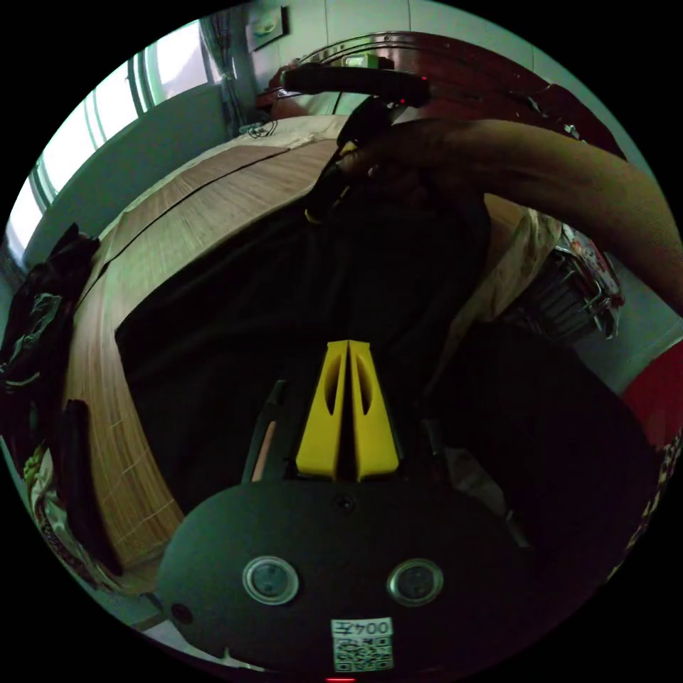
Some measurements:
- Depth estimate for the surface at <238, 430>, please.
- Close to 0.159 m.
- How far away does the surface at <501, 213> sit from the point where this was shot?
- It's 0.302 m away.
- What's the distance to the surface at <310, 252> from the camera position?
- Estimated at 0.216 m.
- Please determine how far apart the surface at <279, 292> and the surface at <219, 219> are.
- About 0.309 m.
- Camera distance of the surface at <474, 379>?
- The depth is 0.198 m.
